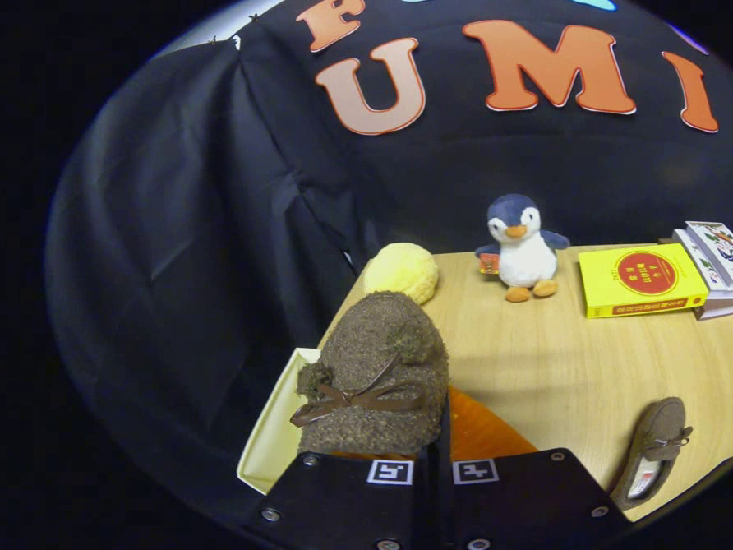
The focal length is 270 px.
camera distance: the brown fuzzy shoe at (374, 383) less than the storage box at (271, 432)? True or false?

true

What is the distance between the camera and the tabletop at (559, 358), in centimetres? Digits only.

33.3

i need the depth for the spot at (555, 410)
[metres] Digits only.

0.267

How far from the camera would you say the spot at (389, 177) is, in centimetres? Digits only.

76.0

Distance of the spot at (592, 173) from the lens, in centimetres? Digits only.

43.0

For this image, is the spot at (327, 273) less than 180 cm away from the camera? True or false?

true

